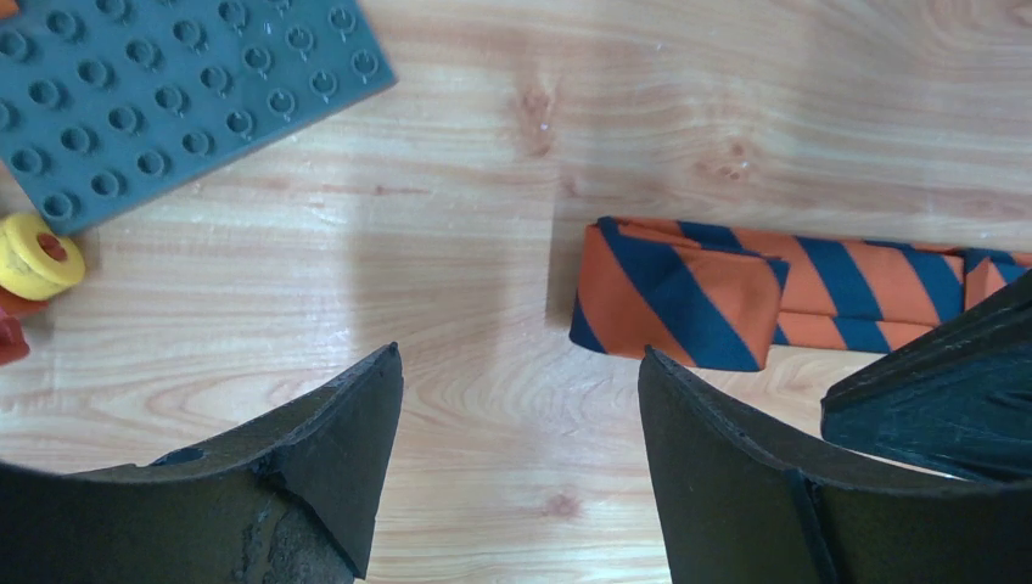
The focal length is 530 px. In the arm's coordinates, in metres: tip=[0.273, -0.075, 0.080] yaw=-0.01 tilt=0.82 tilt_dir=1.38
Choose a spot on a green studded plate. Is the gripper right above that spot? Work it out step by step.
Green studded plate: pixel (158, 97)
Going straight down, the gripper lands at: (488, 322)
Offset right in the image ≈ -0.115 m
Offset up in the image ≈ 0.080 m
Image right, in the arm's axes = (cos(yaw), sin(yaw)) = (cos(-0.01), sin(-0.01)) = (1.000, -0.010)
Image up, in the arm's axes = (-sin(yaw), cos(yaw)) = (0.010, 1.000)
Move = offset right × image right + offset up × image up = -0.115 × (1.000, -0.010) + 0.080 × (0.010, 1.000) = (-0.114, 0.081) m
Goal = tip + move = (0.273, -0.075) + (-0.114, 0.081) = (0.159, 0.006) m
Length of the move = √((-0.114)² + 0.081²) = 0.140 m
Lined up (within 0.02 m)? 0.140 ≥ 0.02, so no
